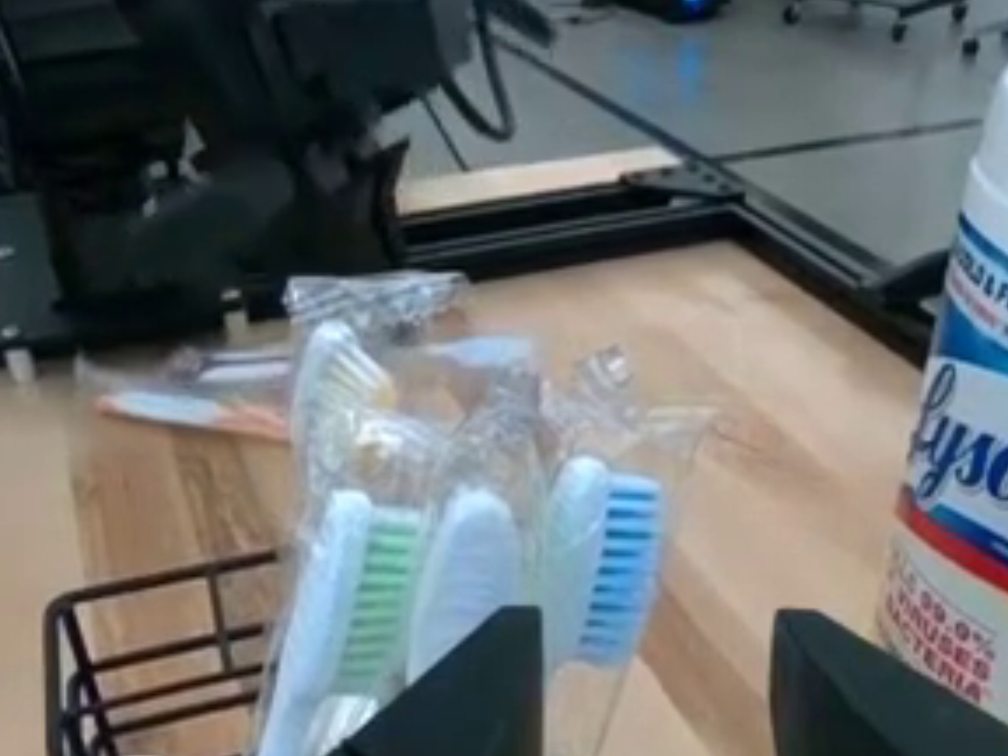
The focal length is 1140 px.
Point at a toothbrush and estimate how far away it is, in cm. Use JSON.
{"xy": [467, 575], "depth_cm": 14.7}
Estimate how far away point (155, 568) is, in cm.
43.9
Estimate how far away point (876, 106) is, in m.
3.964
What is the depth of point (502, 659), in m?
0.092
